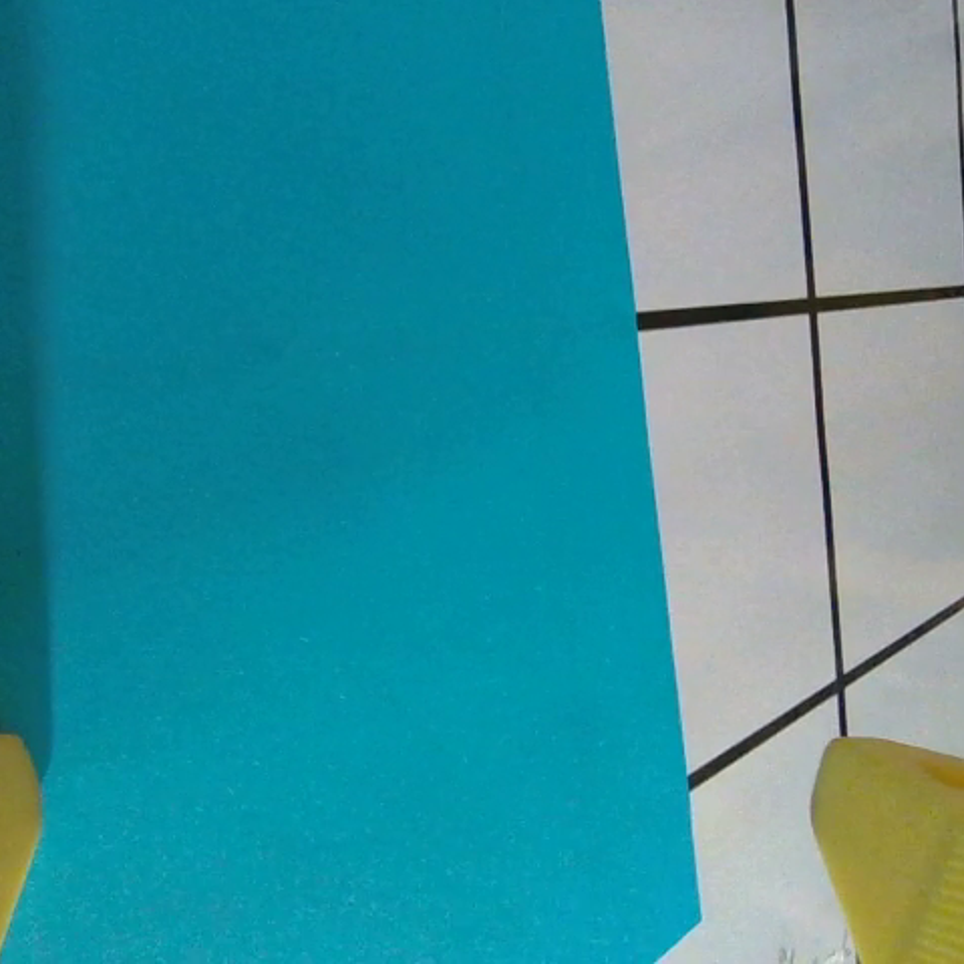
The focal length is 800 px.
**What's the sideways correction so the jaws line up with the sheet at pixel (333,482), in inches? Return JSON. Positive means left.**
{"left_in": 0.5}

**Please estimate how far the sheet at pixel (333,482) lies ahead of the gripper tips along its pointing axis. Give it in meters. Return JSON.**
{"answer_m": 0.038}

